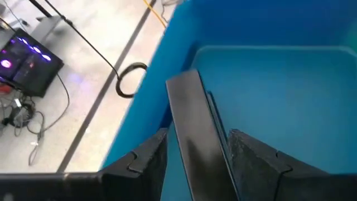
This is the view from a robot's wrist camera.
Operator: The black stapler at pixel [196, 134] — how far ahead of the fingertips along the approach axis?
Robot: 0.5 inches
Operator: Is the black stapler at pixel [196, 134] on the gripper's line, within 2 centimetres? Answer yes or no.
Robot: yes
